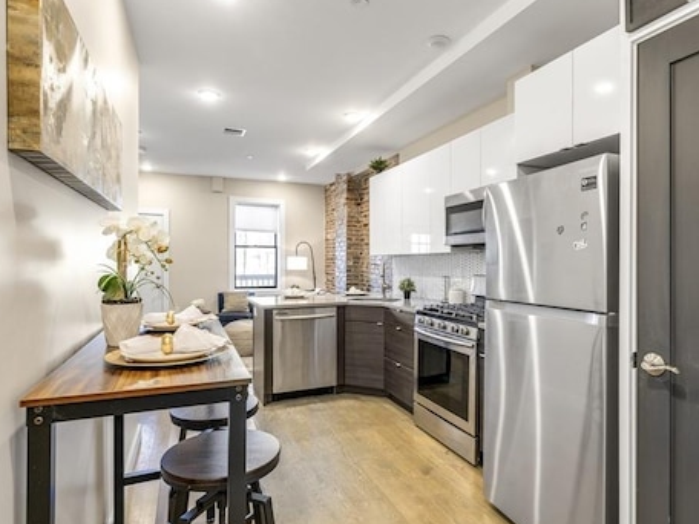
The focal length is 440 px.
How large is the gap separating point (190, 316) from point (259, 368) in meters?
2.29

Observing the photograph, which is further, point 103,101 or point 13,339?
point 103,101

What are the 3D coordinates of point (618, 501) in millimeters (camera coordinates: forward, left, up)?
(1638, -1063, -946)

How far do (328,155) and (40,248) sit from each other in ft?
15.6

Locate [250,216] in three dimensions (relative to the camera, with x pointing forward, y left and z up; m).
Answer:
(8.09, 1.75, 0.81)

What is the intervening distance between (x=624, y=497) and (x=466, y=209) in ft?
7.16

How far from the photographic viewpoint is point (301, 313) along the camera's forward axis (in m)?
4.32

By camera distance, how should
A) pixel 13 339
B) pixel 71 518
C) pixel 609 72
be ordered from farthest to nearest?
pixel 609 72, pixel 71 518, pixel 13 339

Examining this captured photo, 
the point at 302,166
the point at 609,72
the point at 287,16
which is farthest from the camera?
the point at 302,166

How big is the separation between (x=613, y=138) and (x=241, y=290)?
22.4 feet

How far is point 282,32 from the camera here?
300 cm

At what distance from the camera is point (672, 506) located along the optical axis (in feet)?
4.49

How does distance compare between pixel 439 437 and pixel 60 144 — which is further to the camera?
pixel 439 437

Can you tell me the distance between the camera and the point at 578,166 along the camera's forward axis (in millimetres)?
1787

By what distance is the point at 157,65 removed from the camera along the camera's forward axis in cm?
354

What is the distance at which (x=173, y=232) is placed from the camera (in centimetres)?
762

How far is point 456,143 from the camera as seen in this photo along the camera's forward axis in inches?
141

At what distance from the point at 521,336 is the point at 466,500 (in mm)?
1051

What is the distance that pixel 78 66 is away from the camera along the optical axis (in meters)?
1.46

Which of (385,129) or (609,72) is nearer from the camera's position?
(609,72)

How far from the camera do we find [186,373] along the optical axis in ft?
4.30

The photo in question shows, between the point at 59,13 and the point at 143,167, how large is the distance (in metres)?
6.45

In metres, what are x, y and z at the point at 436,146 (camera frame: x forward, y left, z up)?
(4.65, -0.94, 1.23)
